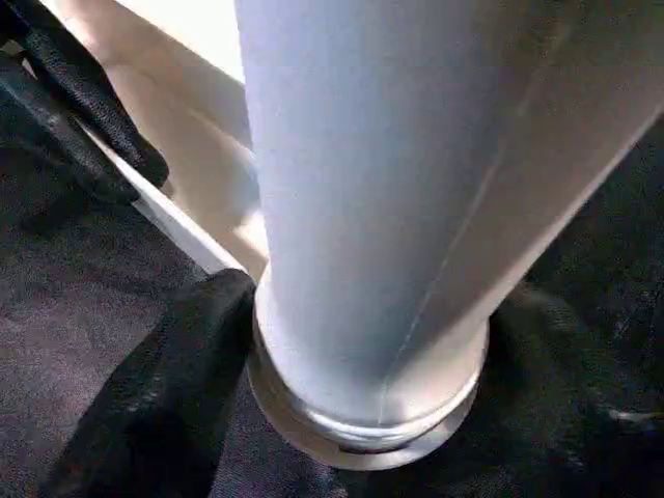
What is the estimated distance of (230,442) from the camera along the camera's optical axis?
15.5cm

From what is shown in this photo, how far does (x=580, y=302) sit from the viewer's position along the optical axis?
0.637 feet

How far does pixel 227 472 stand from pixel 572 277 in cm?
17.9

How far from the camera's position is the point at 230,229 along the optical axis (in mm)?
199

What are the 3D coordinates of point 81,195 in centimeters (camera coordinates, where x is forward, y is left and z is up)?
(20.7, 12.8, 2.9)

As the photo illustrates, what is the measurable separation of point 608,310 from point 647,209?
0.073 metres

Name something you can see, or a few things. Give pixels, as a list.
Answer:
- tilted leg (374, 208)

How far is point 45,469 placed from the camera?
5.72 inches

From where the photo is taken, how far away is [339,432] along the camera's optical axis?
8.3 cm

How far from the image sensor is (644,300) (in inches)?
7.65

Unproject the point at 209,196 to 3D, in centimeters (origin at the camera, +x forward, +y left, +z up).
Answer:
(21.0, 6.3, 2.8)

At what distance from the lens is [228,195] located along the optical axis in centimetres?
21.1

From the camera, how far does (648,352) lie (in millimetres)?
181
